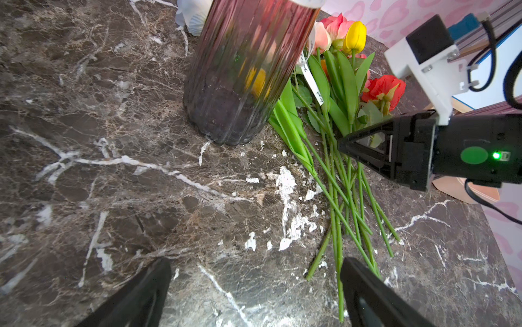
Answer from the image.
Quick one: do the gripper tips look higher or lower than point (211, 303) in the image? Higher.
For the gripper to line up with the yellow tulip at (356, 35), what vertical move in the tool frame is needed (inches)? 5.0 inches up.
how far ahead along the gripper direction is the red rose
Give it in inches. 13.6 inches.
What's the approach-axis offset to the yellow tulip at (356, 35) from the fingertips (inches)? 11.5 inches.
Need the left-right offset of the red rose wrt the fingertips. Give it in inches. 10.6 inches to the right.
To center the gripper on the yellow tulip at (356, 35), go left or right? Right.
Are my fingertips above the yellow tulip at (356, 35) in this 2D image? No.
